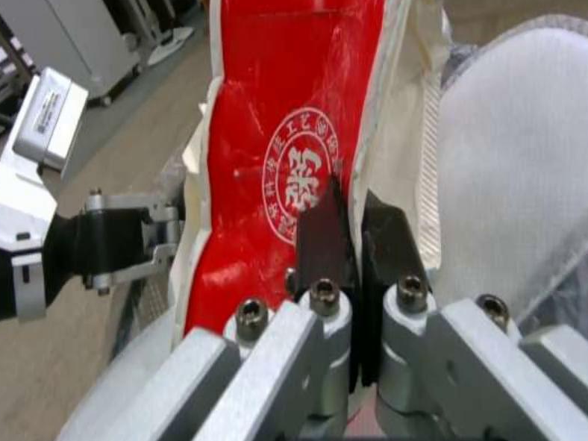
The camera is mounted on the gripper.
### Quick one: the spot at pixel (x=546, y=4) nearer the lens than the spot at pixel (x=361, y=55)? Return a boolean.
False

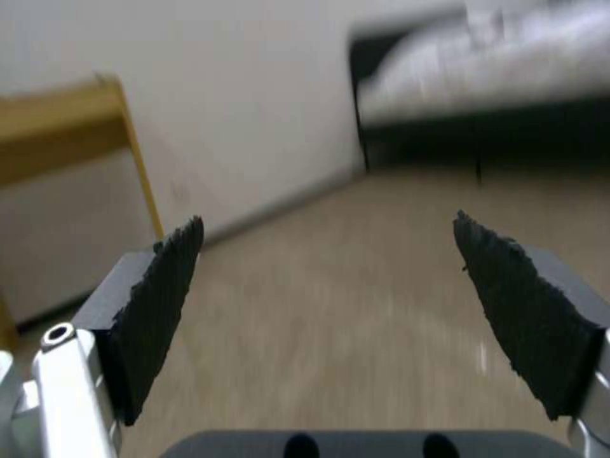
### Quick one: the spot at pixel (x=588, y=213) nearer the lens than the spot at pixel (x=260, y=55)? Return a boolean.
True

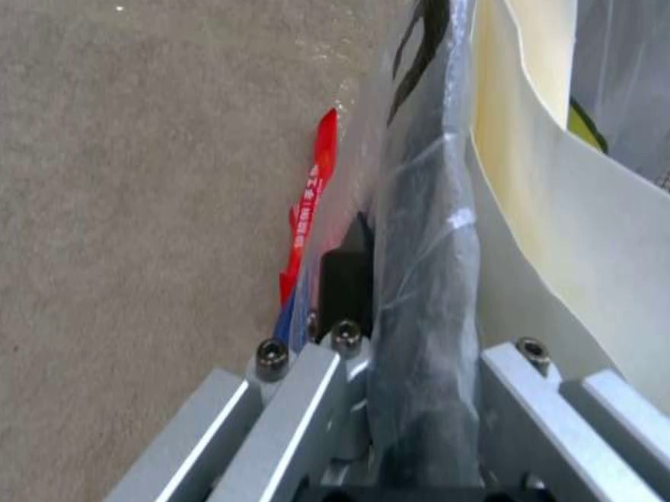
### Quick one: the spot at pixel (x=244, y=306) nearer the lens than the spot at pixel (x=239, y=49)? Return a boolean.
True

